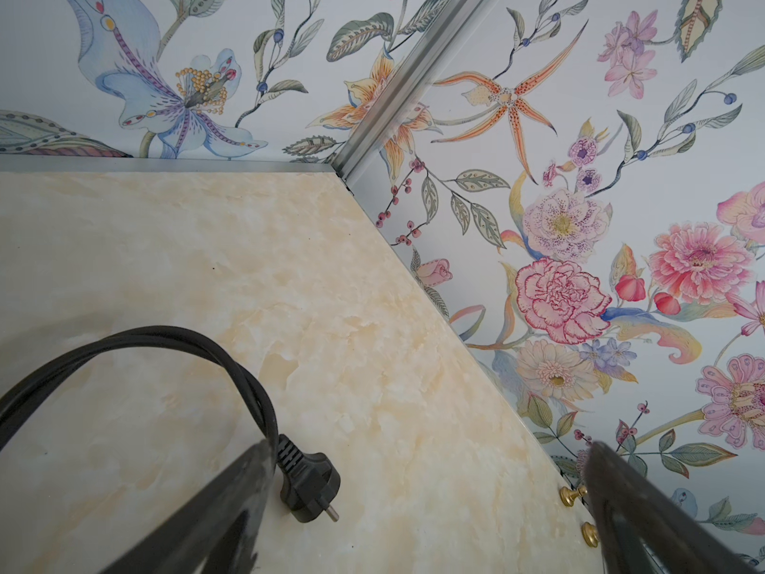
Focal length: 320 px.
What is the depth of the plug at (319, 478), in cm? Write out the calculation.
True size ≈ 3.8 cm
Edges: (283, 478), (340, 478)
Size in the image = 340 - 283 = 57 px
Depth = focal length * true size / size in the image = 320 * 3.8 / 57 = 21.3 cm
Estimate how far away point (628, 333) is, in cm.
51.5
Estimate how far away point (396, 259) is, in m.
0.530
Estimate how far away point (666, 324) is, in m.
0.492
